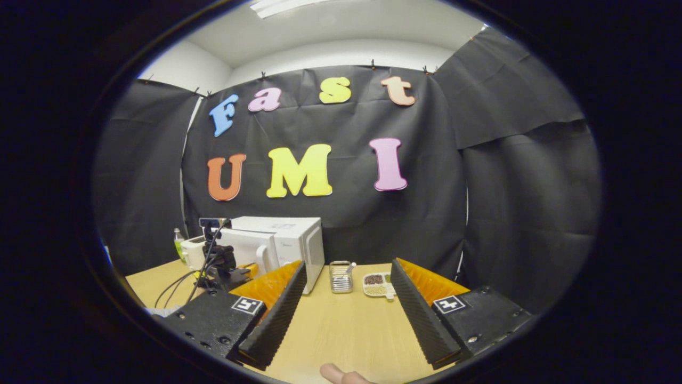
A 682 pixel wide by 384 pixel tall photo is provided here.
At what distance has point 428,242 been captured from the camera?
2.598 ft

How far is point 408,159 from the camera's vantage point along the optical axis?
80.7 centimetres

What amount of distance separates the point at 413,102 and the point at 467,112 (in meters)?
0.33

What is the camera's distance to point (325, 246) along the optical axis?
83.1 centimetres

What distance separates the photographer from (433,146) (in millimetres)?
795

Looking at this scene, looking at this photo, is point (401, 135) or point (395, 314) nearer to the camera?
point (395, 314)

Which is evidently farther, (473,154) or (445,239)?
(445,239)

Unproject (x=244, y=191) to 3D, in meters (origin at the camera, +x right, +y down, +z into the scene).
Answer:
(-0.555, -0.025, 0.863)

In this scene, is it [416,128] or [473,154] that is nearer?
[473,154]

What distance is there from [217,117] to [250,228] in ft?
3.25

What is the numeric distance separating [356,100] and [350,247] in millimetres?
932

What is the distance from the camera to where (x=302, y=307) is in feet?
1.32

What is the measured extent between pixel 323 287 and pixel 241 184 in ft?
2.48

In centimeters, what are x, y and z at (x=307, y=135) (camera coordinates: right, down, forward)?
(-18.9, -37.3, 86.8)

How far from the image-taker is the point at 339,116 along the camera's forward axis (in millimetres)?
855

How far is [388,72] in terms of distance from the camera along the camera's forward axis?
2.782ft

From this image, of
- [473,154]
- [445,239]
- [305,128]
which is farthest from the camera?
[305,128]

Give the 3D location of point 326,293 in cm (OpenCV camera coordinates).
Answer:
(-5.3, 37.7, 49.5)

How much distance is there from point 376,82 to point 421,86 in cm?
30.0

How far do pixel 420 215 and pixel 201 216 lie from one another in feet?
4.37

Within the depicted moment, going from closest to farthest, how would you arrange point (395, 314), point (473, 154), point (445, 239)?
point (395, 314)
point (473, 154)
point (445, 239)

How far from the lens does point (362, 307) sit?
404mm

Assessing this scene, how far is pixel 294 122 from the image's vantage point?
0.88 meters
